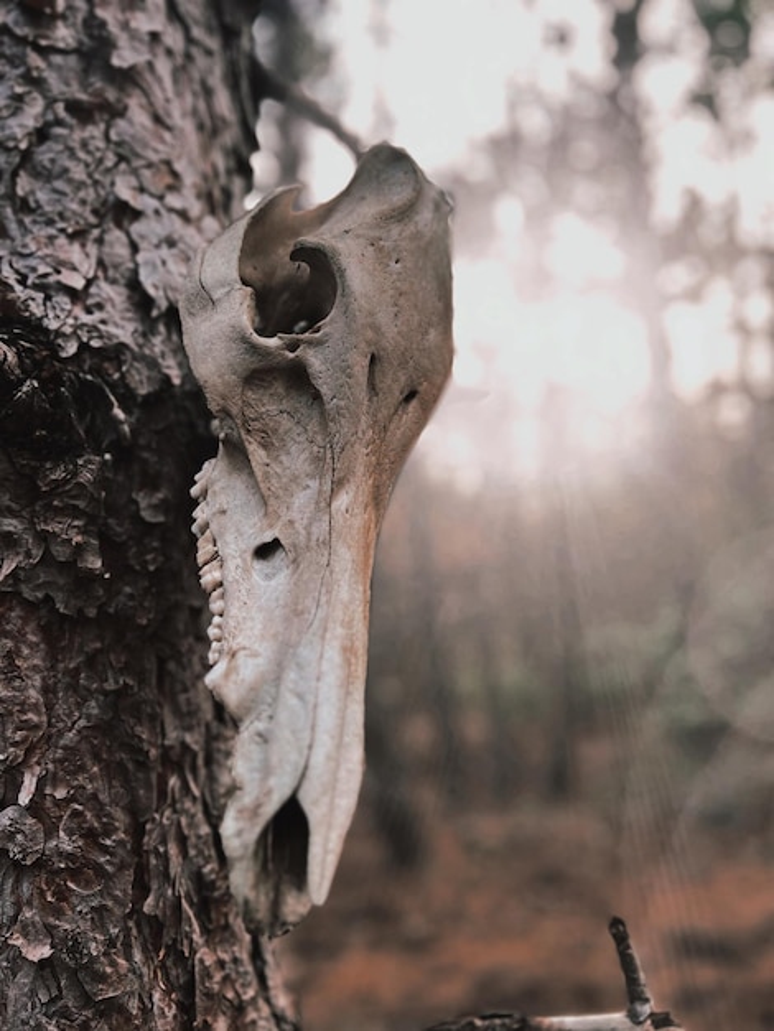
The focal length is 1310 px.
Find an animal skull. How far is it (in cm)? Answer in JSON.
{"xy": [307, 494], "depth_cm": 52.8}
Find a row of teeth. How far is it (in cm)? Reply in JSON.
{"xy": [208, 560], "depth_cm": 52.2}
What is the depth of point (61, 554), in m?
0.604
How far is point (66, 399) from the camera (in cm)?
59.3
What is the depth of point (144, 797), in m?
0.626
